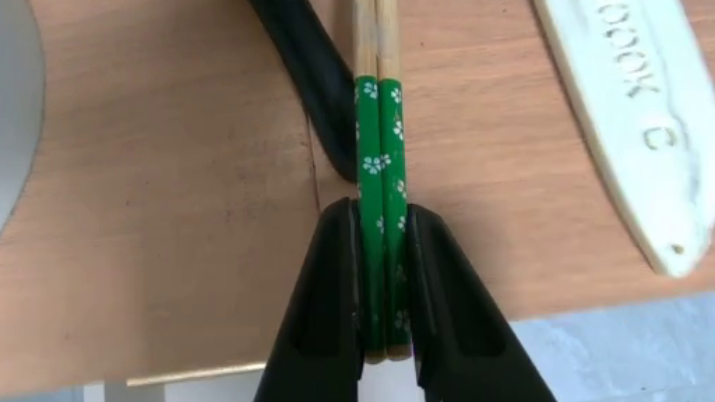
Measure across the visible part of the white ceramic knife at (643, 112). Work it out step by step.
True size ≈ 4.4 cm
Opposite edges: (584, 136), (714, 85)
Size in the image = √((714 − 584)² + (136 − 85)²) = 140 px
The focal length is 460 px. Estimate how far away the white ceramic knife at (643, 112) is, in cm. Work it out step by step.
Distance from the camera = focal length × true size / size in the image = 460 × 4.4 / 140 = 14.5 cm
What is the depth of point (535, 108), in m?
0.158
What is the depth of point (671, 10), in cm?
15.1
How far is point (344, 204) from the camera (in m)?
0.118
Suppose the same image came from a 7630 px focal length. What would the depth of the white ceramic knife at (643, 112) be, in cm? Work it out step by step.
Distance from the camera = focal length × true size / size in the image = 7630 × 4.4 / 140 = 239.8 cm
